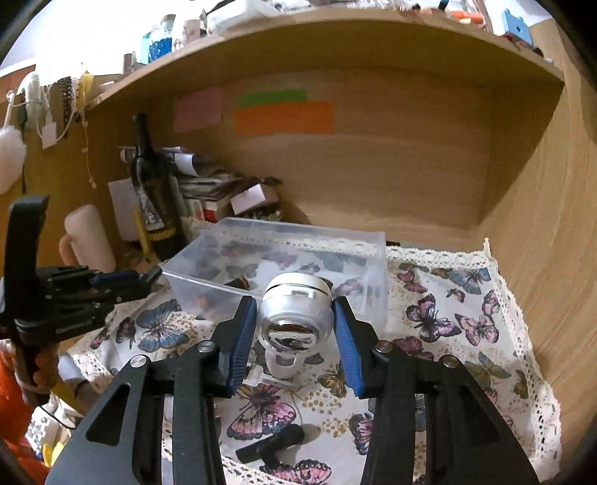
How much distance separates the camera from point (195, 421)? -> Its depth is about 4.4cm.
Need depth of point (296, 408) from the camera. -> It's 17.8cm away.
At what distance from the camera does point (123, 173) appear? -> 40.8cm from the camera.
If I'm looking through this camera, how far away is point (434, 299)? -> About 28.0cm.
